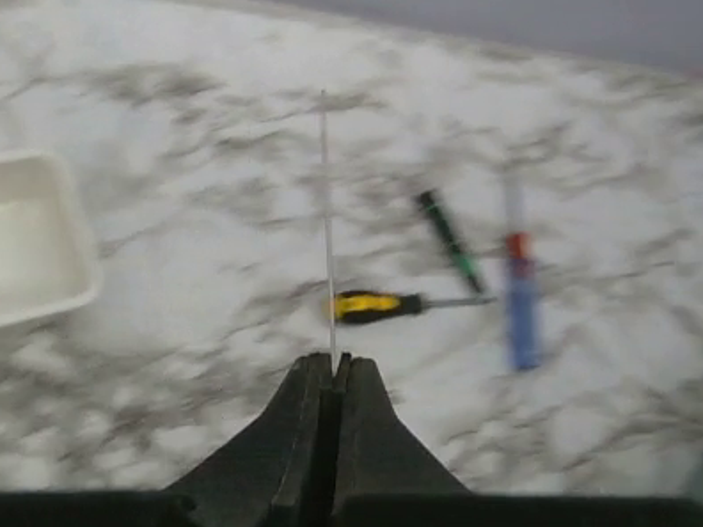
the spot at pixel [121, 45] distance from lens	0.529 metres
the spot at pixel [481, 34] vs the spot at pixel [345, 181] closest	the spot at pixel [345, 181]
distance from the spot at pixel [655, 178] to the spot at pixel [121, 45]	0.584 metres
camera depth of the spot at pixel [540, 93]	0.739 metres
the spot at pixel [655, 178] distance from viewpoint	0.786 metres
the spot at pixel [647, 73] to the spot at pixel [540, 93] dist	0.165 metres
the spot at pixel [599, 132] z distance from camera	0.763 metres
